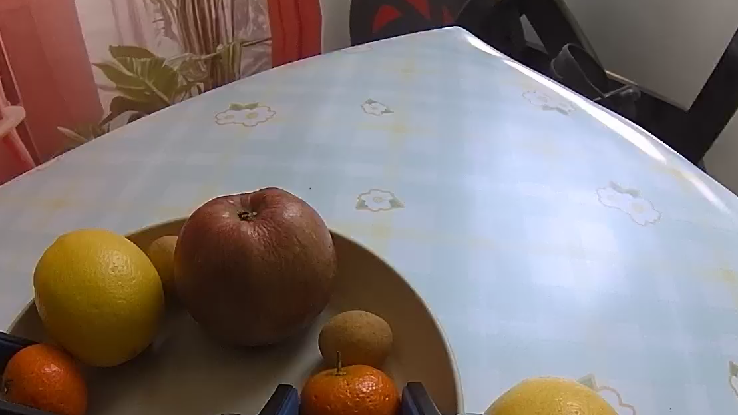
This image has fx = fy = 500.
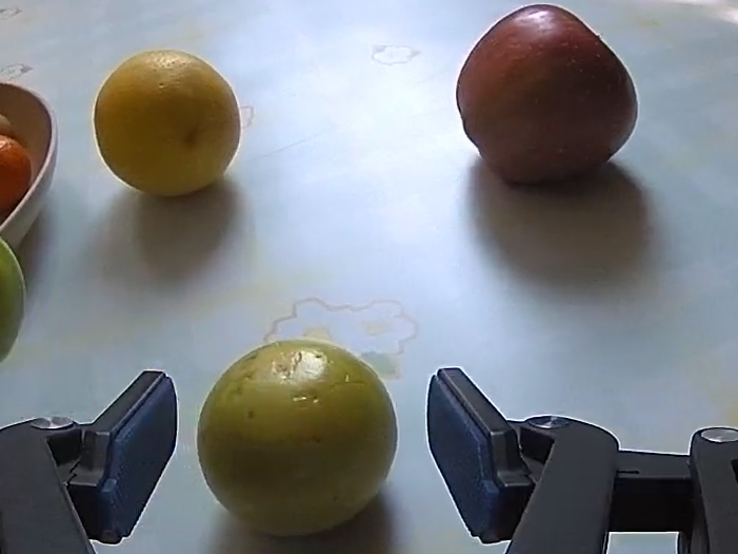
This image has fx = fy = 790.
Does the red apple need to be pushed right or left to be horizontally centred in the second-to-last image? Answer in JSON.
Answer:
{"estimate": "right"}
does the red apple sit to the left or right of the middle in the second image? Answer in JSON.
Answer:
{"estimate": "right"}
